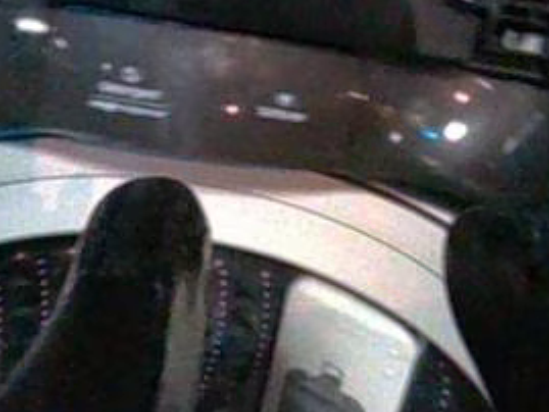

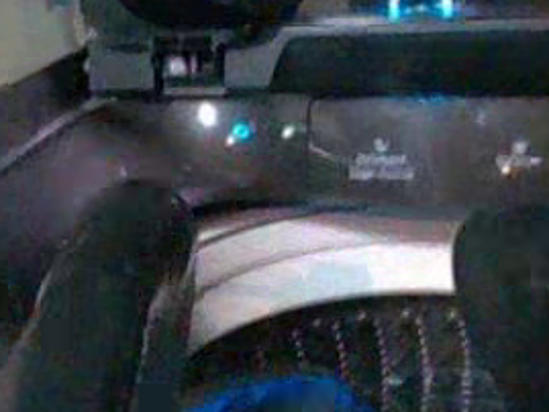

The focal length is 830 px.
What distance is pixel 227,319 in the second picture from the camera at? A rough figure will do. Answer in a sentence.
That's 56 cm.
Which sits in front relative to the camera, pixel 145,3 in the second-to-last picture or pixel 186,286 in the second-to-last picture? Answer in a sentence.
Pixel 186,286 in the second-to-last picture is the nearer one.
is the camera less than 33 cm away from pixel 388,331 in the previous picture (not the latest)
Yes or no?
No
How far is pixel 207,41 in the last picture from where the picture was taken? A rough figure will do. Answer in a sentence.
The depth is 53 cm.
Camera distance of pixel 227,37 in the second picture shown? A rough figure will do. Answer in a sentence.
Pixel 227,37 in the second picture shown sits about 53 cm away.
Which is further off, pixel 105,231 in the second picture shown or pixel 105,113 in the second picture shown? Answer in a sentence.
Pixel 105,113 in the second picture shown is more distant.
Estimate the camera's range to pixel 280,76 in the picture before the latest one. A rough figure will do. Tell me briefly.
Roughly 46 cm.
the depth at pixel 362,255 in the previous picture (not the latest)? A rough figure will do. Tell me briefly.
Roughly 54 cm.
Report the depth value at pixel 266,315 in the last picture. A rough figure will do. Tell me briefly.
Looks like 55 cm.
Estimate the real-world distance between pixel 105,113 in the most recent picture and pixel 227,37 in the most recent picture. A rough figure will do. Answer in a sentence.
It comes to 10 cm.
